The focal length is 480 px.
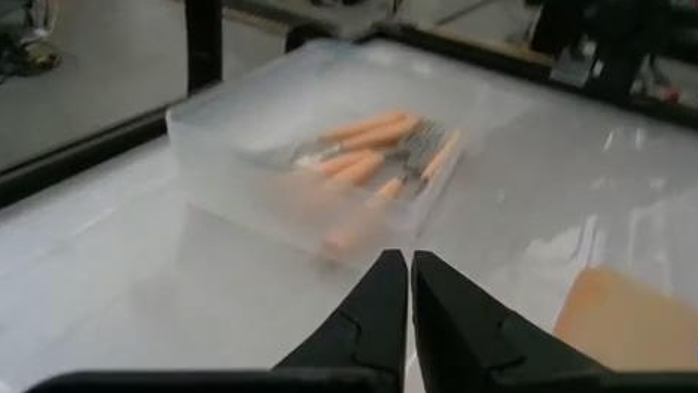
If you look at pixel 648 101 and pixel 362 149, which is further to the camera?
pixel 648 101

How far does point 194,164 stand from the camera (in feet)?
1.138

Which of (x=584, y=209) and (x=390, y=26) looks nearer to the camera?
(x=584, y=209)

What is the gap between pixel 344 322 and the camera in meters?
0.071

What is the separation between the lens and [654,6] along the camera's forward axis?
0.586 meters

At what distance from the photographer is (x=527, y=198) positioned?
0.421m

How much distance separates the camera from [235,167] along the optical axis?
1.088ft

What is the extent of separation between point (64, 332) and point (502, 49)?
0.704m

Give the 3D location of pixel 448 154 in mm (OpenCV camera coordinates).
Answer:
(96, -41, 460)

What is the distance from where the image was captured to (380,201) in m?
0.292

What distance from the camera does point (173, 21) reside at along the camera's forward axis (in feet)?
11.296

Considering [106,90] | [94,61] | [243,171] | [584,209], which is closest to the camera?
[243,171]

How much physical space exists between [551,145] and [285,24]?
340.0 cm

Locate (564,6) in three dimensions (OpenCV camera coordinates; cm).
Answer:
(28.0, -24.6, 60.7)

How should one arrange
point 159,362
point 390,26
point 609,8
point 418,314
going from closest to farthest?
1. point 418,314
2. point 159,362
3. point 609,8
4. point 390,26

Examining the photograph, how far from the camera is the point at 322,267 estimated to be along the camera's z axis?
1.053ft

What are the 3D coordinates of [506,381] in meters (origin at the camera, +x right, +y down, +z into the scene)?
(0.018, 0.021, 0.055)

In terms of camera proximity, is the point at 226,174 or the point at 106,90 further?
the point at 106,90

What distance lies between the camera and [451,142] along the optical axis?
1.555 feet

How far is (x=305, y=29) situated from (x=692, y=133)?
1.753 feet

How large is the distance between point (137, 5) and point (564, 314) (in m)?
4.066

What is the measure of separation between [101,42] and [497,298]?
3219 mm

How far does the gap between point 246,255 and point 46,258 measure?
118mm
